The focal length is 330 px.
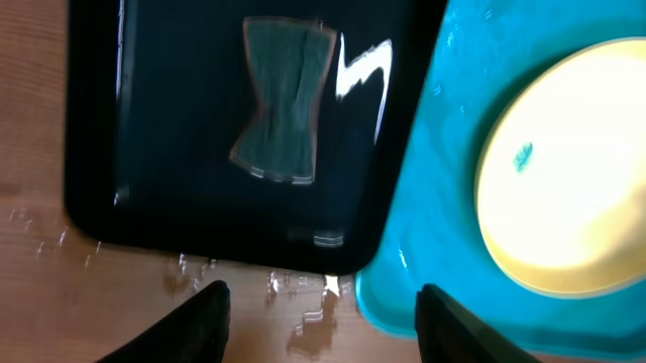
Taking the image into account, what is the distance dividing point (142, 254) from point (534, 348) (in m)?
0.333

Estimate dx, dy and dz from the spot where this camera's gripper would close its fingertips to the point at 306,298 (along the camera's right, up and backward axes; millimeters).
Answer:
(-14, -59, -165)

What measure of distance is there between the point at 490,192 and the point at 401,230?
7.1 centimetres

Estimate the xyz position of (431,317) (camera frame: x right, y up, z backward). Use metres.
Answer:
(0.027, -0.034, -0.083)

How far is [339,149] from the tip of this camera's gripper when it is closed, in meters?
0.140

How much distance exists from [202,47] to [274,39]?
4.4 cm

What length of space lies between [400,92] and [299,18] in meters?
0.078

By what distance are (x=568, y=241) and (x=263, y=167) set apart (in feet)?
0.816

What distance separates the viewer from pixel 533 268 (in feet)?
0.869

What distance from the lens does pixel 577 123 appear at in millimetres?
233

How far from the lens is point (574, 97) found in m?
0.227

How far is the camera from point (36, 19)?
0.190 m

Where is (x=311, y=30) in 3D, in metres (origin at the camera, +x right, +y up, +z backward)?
(-0.008, 0.093, -0.200)

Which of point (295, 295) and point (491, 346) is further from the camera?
point (295, 295)

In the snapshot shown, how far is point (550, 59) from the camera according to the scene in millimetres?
222

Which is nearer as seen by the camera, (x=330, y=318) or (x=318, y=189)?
(x=318, y=189)

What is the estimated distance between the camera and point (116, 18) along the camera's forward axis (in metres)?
0.189

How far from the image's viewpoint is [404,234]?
248 millimetres

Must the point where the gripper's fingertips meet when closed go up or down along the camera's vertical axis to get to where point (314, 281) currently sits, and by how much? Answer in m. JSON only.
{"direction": "down", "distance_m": 0.044}

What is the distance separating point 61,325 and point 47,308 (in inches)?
0.67

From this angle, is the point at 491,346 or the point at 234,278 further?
the point at 234,278

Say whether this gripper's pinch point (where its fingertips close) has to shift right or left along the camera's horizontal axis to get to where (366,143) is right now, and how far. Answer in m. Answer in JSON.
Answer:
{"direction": "right", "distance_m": 0.030}

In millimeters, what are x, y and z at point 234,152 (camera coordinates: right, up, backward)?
(-60, 20, -218)

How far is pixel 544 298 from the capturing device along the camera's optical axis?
27.7cm

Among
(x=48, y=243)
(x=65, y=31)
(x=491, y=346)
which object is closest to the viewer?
(x=491, y=346)

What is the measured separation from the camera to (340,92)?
21.3 centimetres

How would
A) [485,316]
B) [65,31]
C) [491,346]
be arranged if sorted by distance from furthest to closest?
[485,316], [65,31], [491,346]
